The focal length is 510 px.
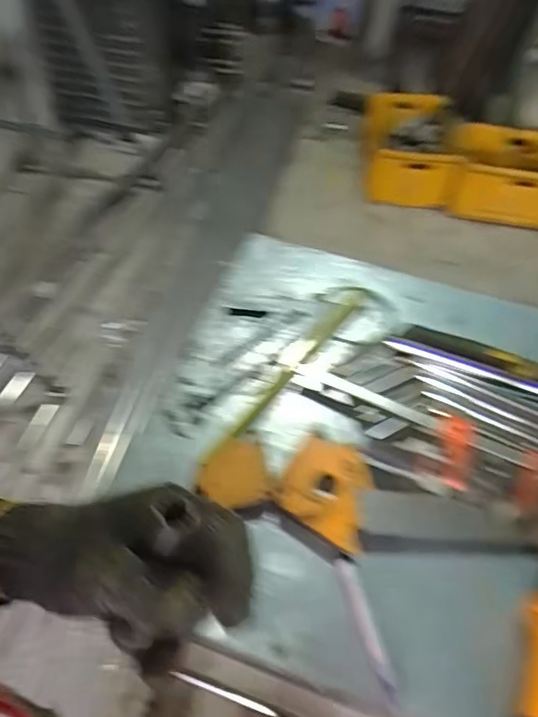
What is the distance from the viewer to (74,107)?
2.003 metres

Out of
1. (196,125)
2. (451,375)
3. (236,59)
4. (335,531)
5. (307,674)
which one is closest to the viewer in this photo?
(307,674)

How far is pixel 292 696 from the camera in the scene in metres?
0.772

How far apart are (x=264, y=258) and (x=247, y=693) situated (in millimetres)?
672

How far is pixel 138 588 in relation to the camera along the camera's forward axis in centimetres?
23.9

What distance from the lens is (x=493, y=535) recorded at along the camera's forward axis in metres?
0.521

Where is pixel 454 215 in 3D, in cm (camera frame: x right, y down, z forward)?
(71.2, -55.2, 195.8)

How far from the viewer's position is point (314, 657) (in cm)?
46.2

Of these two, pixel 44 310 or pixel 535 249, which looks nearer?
pixel 44 310

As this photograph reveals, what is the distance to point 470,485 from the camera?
1.791 ft

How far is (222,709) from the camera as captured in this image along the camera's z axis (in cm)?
109.9

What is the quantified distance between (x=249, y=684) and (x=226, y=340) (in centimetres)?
54.3

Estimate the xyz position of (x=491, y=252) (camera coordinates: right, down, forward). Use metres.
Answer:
(0.883, -0.420, 2.022)

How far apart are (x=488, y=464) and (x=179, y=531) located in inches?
16.89

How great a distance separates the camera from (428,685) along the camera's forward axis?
1.478ft

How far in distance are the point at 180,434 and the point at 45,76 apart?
1827mm

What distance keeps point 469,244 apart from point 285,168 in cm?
77.9

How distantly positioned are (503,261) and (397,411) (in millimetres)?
1718

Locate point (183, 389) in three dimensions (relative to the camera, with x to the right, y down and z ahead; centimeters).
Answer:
(-10.6, 3.8, 62.6)

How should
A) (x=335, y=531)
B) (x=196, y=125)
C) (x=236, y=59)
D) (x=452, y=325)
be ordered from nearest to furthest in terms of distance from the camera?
1. (x=335, y=531)
2. (x=452, y=325)
3. (x=196, y=125)
4. (x=236, y=59)

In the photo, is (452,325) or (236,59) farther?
(236,59)

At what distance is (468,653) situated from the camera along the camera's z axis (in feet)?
1.510

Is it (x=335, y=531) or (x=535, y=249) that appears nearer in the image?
(x=335, y=531)
